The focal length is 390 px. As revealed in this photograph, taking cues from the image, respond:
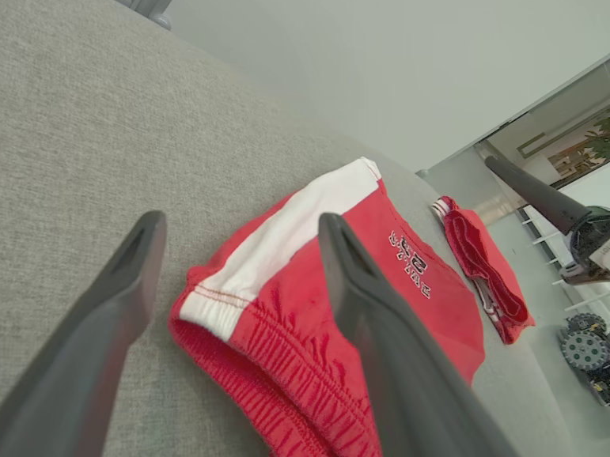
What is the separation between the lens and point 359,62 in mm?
805

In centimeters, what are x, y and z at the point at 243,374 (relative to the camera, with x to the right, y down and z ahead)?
(-2.4, 5.7, 15.4)

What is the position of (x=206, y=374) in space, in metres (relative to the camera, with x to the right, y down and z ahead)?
(-0.043, 0.065, 0.169)

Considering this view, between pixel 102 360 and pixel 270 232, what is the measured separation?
133mm

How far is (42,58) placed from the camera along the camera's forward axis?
0.587 ft

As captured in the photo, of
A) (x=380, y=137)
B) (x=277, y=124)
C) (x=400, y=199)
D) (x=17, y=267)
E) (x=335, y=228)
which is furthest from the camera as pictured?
(x=380, y=137)

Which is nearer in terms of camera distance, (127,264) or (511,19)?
(127,264)

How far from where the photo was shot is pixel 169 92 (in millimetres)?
250

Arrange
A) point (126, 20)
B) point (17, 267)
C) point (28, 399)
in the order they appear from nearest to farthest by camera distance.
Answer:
point (28, 399), point (17, 267), point (126, 20)

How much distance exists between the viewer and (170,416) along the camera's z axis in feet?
0.49

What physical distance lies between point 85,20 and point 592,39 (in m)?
1.12

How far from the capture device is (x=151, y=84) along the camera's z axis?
24.1 centimetres

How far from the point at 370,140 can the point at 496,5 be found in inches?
15.21

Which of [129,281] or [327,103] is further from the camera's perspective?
[327,103]

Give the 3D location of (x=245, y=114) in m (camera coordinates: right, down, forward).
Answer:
(-0.050, -0.098, 0.320)

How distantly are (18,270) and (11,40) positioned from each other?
0.13 meters

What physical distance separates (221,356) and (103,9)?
26.0 centimetres

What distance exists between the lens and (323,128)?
0.46 m

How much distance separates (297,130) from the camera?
389 mm

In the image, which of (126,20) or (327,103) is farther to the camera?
(327,103)

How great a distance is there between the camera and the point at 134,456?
13.3 cm

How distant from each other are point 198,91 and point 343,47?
1.837 ft

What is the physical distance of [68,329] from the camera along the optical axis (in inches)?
2.54
